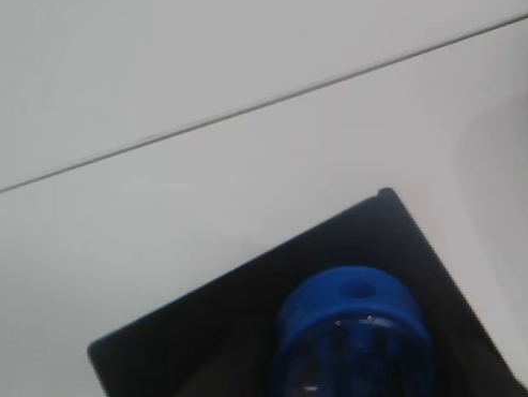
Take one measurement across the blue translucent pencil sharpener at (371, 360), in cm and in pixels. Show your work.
Physical span ≈ 3.1 cm
Edge pixels: (274, 360), (434, 360)
Span in pixels = 434 − 274 = 160 px
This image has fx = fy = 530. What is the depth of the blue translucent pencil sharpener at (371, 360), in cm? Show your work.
Depth = focal length × physical span / span in pixels = 530 × 3.1 / 160 = 10.3 cm
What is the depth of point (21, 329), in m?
0.196
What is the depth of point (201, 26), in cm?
25.2
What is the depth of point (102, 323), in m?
0.200
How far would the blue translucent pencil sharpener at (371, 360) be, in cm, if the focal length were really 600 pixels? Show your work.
Depth = focal length × physical span / span in pixels = 600 × 3.1 / 160 = 11.6 cm
